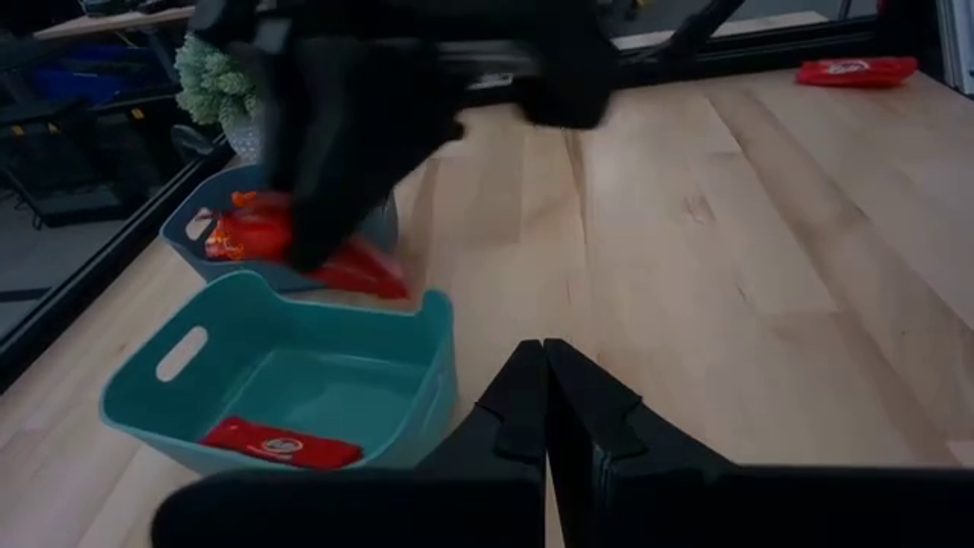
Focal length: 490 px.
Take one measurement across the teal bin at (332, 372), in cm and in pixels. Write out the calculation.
True span ≈ 16.4 cm
Edges: (113, 377), (454, 364)
Span in pixels = √((454 - 113)² + (377 - 364)²) = 341 px
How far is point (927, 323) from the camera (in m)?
0.252
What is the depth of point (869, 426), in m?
0.216
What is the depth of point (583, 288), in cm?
31.2
